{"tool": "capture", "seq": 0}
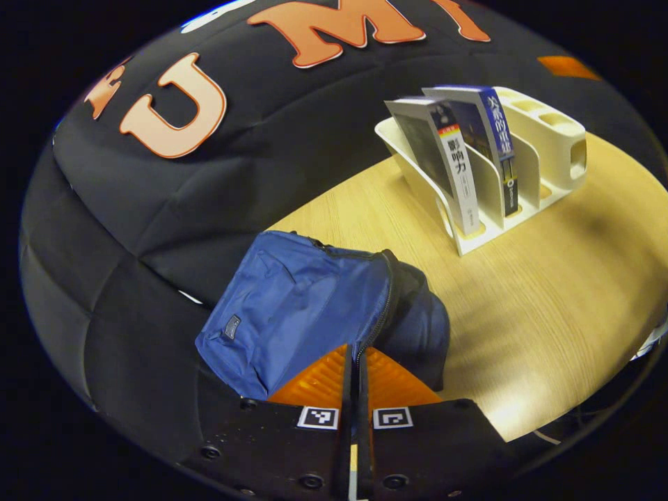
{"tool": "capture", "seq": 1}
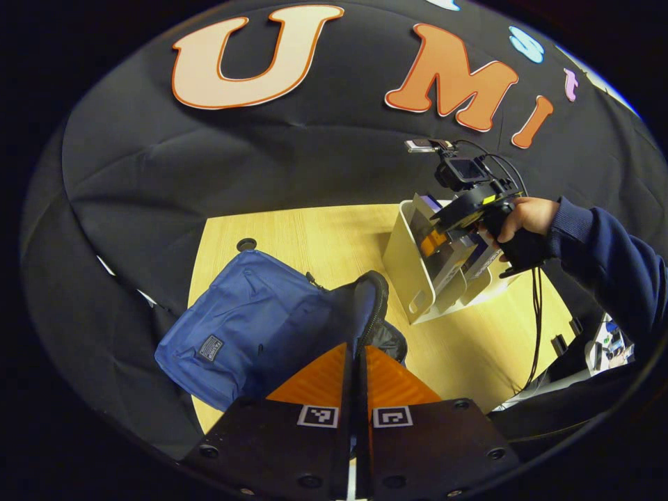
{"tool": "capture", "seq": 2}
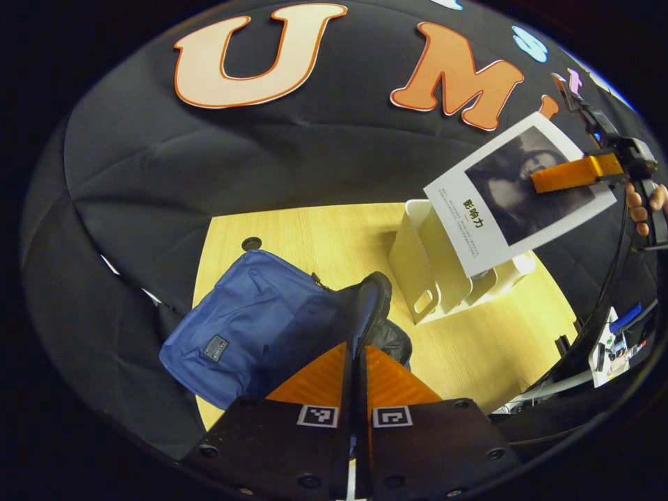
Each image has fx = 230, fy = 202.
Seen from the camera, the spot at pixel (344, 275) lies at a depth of 0.544 metres.
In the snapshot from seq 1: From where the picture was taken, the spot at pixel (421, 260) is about 0.407 metres away.
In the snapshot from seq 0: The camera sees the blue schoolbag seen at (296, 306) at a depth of 0.318 metres.
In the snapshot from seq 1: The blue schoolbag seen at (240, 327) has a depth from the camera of 0.319 metres.
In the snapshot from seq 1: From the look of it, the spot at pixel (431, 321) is 0.463 metres from the camera.
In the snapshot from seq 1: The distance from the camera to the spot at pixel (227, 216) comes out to 0.663 metres.
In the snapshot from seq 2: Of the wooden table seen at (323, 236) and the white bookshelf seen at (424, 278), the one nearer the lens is the white bookshelf.
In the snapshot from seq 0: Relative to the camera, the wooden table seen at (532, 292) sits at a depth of 0.209 metres.
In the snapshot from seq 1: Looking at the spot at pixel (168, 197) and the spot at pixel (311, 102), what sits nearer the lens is the spot at pixel (311, 102).
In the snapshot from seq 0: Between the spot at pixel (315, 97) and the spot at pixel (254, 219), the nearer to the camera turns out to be the spot at pixel (315, 97).
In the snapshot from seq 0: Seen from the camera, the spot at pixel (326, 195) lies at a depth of 0.696 metres.
